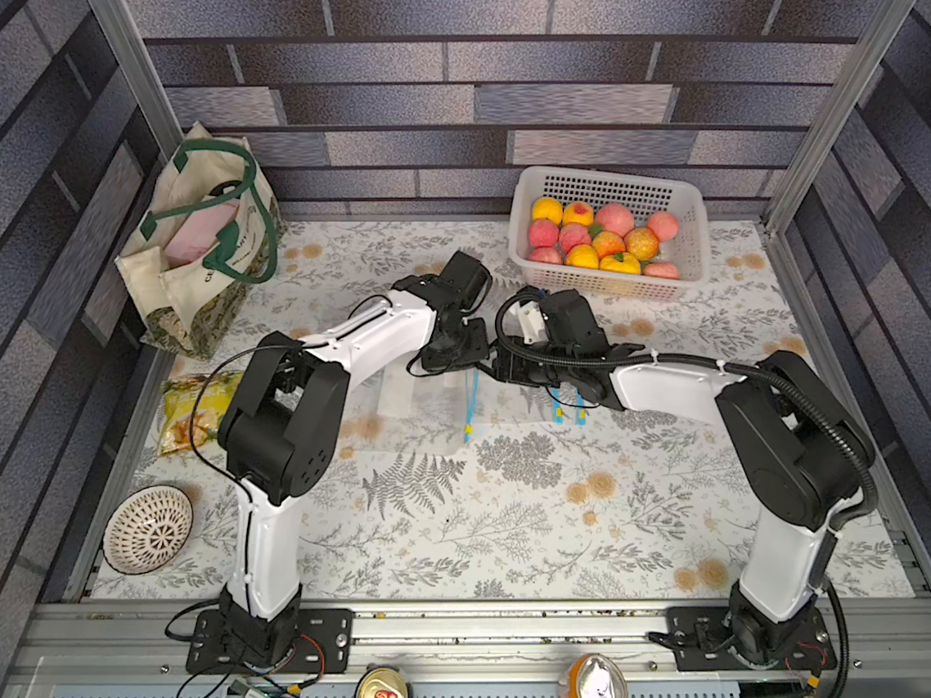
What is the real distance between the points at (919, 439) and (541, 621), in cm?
61.8
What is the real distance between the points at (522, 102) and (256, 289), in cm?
60.4
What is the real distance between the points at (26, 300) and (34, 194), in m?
0.137
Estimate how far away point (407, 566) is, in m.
0.816
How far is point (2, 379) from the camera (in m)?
0.713
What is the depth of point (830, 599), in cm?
73.8
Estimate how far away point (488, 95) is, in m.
1.060
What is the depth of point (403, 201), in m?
1.248
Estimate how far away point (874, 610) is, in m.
0.796
